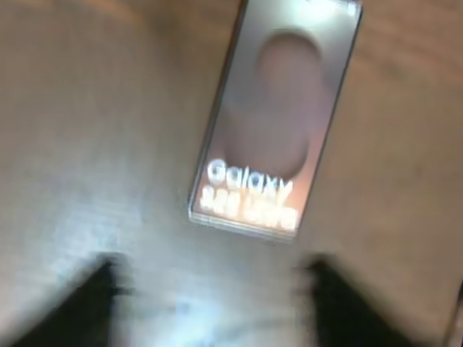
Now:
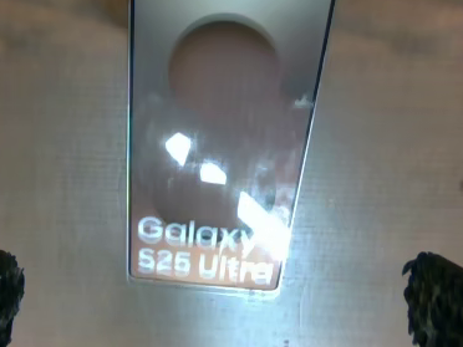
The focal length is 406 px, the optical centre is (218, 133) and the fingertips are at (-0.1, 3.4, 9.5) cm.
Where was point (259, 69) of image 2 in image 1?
[308, 68]
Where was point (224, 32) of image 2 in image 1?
[294, 41]
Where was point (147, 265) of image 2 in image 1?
[207, 201]
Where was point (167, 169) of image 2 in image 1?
[240, 126]
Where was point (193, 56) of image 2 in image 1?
[274, 52]
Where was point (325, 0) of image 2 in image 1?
[351, 32]
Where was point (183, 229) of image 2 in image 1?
[240, 173]
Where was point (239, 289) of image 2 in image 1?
[268, 231]
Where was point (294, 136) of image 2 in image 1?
[324, 117]
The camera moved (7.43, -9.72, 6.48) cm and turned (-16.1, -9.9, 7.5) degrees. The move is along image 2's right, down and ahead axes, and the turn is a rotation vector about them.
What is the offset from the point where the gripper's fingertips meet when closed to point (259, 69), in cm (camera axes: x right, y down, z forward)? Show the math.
Same point in image 1: (308, 68)
Lens distortion: small
With the camera's turn undone = (308, 68) rotated by (16.1, 9.9, -7.5) degrees = (380, -84)
Shift in y = -84 - 69 = -153 px
Pixels from centre = -84 - 133 = -217 px
Depth = (focal length * move down - pixels from centre * move ahead) / shift = (406 * (-9.72) - (-217) * 6.48) / (-153) = (-3946.32 - (-1406.16)) / (-153) = -2540.16 / (-153) = 16.6 cm
Right of the camera = (x - centre x) * depth / focal length = (259 - 218) * 16.6 / 406 = 1.7 cm
Down from the camera = (y - centre y) * depth / focal length = (69 - 133) * 16.6 / 406 = -2.6 cm
Offset = (right, down, depth) - fingertips = (1.7, -2.6, 16.6) - (-0.1, 3.4, 9.5) = (1.8, -6.0, 7.1) cm
Is that point where the fingertips would close? no
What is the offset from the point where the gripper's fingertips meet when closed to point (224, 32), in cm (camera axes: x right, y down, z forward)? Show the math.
Same point in image 1: (294, 41)
Lens distortion: small
With the camera's turn undone = (294, 41) rotated by (16.1, 9.9, -7.5) degrees = (361, -116)
Shift in y = -116 - 32 = -148 px
Pixels from centre = -116 - 133 = -249 px
Depth = (focal length * move down - pixels from centre * move ahead) / shift = (406 * (-9.72) - (-249) * 6.48) / (-148) = (-3946.32 - (-1613.52)) / (-148) = -2332.8 / (-148) = 15.8 cm
Right of the camera = (x - centre x) * depth / focal length = (224 - 218) * 15.8 / 406 = 0.2 cm
Down from the camera = (y - centre y) * depth / focal length = (32 - 133) * 15.8 / 406 = -3.9 cm
Offset = (right, down, depth) - fingertips = (0.2, -3.9, 15.8) - (-0.1, 3.4, 9.5) = (0.3, -7.3, 6.3) cm
Is that point where the fingertips would close? no
